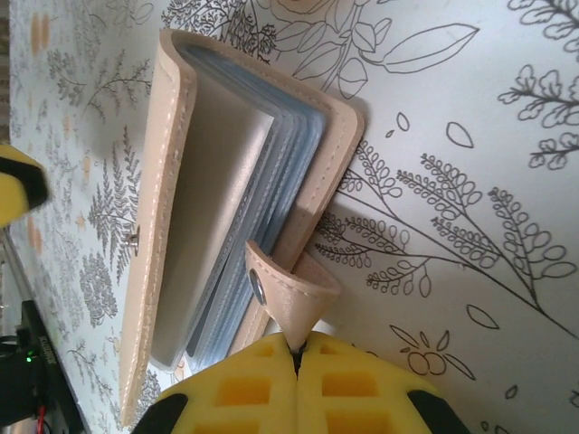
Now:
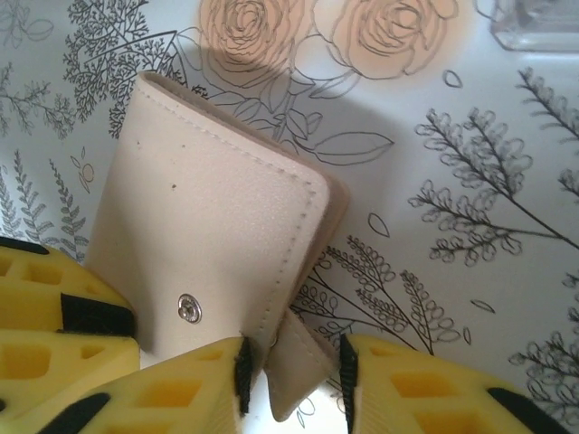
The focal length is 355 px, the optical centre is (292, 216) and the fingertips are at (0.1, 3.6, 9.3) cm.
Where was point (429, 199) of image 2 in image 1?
[527, 90]
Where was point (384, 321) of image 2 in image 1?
[467, 255]
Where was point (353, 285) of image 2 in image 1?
[428, 213]
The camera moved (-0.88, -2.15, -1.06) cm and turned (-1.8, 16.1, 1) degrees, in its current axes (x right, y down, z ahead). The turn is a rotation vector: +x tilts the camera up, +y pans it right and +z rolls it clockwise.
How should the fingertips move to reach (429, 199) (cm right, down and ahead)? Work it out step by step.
Same point in image 1: (527, 90)
Lens distortion: small
Without the rotation = (527, 90) rotated by (1.8, -16.1, -1) degrees = (403, 91)
Disparity in y = 91 − 199 = -108 px
Pixels from centre = 91 − 216 = -125 px
Depth = (focal length × move down − pixels from centre × move ahead) ÷ disparity = (355 × (-2.15) − (-125) × (-1.06)) ÷ (-108) = (-763.25 − 132.5) ÷ (-108) = -895.75 ÷ (-108) = 8.3 cm
Right of the camera = (x − centre x) × depth ÷ focal length = (429 − 292) × 8.3 ÷ 355 = 3.2 cm
Down from the camera = (y − centre y) × depth ÷ focal length = (199 − 216) × 8.3 ÷ 355 = -0.4 cm
From the fingertips = (right, down, depth) − fingertips = (3.2, -0.4, 8.3) − (0.1, 3.6, 9.3) = (3.1, -4.0, -1.0) cm
Is that point where the fingertips would close? no
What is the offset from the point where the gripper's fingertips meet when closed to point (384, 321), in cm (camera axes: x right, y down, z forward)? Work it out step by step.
Same point in image 1: (467, 255)
Lens distortion: small
Without the rotation = (467, 255) rotated by (1.8, -16.1, -1) degrees = (356, 239)
Disparity in y = 239 − 321 = -82 px
Pixels from centre = 239 − 216 = 23 px
Depth = (focal length × move down − pixels from centre × move ahead) ÷ disparity = (355 × (-2.15) − 23 × (-1.06)) ÷ (-82) = (-763.25 − (-24.38)) ÷ (-82) = -738.87 ÷ (-82) = 9.0 cm
Right of the camera = (x − centre x) × depth ÷ focal length = (384 − 292) × 9.0 ÷ 355 = 2.3 cm
Down from the camera = (y − centre y) × depth ÷ focal length = (321 − 216) × 9.0 ÷ 355 = 2.7 cm
From the fingertips = (right, down, depth) − fingertips = (2.3, 2.7, 9.0) − (0.1, 3.6, 9.3) = (2.2, -0.9, -0.3) cm
Is that point where the fingertips would close? maybe
